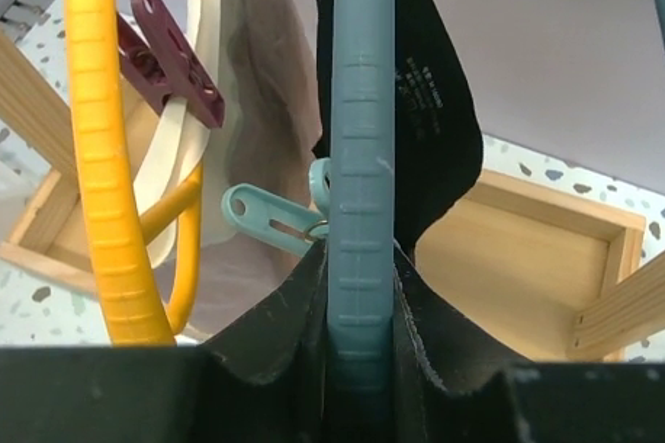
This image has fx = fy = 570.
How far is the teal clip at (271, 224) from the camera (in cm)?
15.8
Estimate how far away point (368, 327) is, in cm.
9.7
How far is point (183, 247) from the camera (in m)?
0.17
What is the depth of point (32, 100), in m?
0.48
